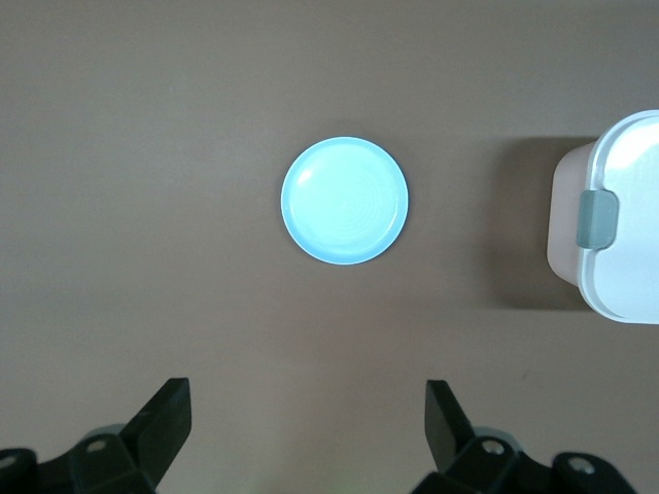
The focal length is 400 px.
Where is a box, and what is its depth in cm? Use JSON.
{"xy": [618, 216], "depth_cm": 43.8}
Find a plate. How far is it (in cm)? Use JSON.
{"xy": [346, 200], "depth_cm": 59.7}
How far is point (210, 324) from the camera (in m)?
0.639
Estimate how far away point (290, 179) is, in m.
0.589
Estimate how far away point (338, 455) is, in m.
0.662
